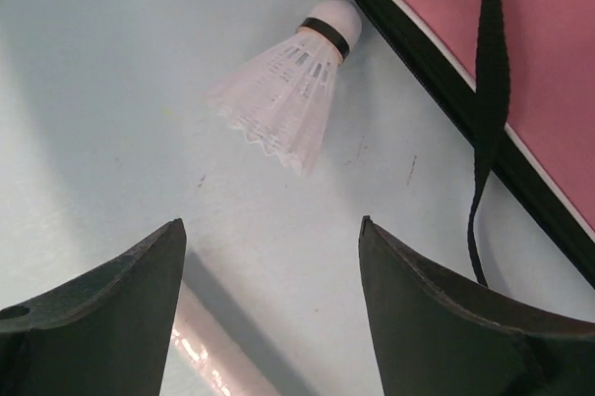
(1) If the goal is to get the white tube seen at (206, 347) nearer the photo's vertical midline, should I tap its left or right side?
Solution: left
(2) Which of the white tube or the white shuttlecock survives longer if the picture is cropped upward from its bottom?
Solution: the white shuttlecock
